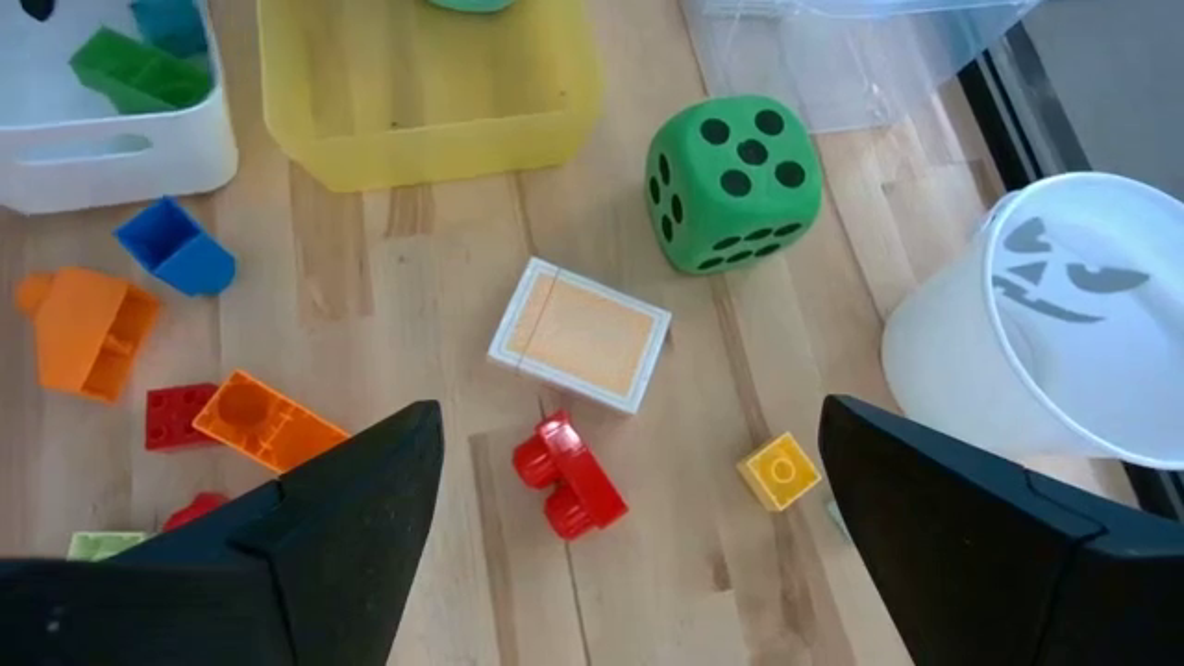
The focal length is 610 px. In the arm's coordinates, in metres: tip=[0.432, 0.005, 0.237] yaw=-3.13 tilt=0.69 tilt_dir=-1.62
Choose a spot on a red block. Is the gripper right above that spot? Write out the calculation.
Red block: pixel (557, 463)
Going straight down, the gripper lands at: (587, 501)
Gap right in the image ~ -0.016 m
Gap up in the image ~ 0.019 m
Image right, in the arm's axes = (cos(yaw), sin(yaw)) = (cos(-3.13), sin(-3.13)) = (-1.000, -0.012)
Image up, in the arm's axes = (-sin(yaw), cos(yaw)) = (0.012, -1.000)
Move = gap right * image right + gap up * image up = -0.016 * (-1.000, -0.012) + 0.019 * (0.012, -1.000) = (0.016, -0.019) m
New position = tip + move = (0.432, 0.005) + (0.016, -0.019) = (0.448, -0.014) m
Distance to move = sqrt(0.016**2 + (-0.019)**2) = 0.025 m
Lined up (within 0.02 m)? 0.025 >= 0.02, so no
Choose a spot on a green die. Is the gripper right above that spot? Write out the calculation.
Green die: pixel (733, 172)
Going straight down, the gripper lands at: (587, 501)
Gap right in the image ~ 0.074 m
Gap up in the image ~ 0.166 m
Image right, in the arm's axes = (cos(yaw), sin(yaw)) = (cos(-3.13), sin(-3.13)) = (-1.000, -0.012)
Image up, in the arm's axes = (-sin(yaw), cos(yaw)) = (0.012, -1.000)
Move = gap right * image right + gap up * image up = 0.074 * (-1.000, -0.012) + 0.166 * (0.012, -1.000) = (-0.072, -0.167) m
New position = tip + move = (0.432, 0.005) + (-0.072, -0.167) = (0.360, -0.162) m
Distance to move = sqrt((-0.072)**2 + (-0.167)**2) = 0.182 m
Lined up (within 0.02 m)? 0.182 >= 0.02, so no
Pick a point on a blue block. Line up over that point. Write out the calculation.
Blue block: pixel (161, 234)
Going straight down, the gripper lands at: (587, 501)
Gap right in the image ~ -0.225 m
Gap up in the image ~ 0.129 m
Image right, in the arm's axes = (cos(yaw), sin(yaw)) = (cos(-3.13), sin(-3.13)) = (-1.000, -0.012)
Image up, in the arm's axes = (-sin(yaw), cos(yaw)) = (0.012, -1.000)
Move = gap right * image right + gap up * image up = -0.225 * (-1.000, -0.012) + 0.129 * (0.012, -1.000) = (0.227, -0.126) m
New position = tip + move = (0.432, 0.005) + (0.227, -0.126) = (0.659, -0.121) m
Distance to move = sqrt(0.227**2 + (-0.126)**2) = 0.260 m
Lined up already (within 0.02 m)? 0.260 >= 0.02, so no
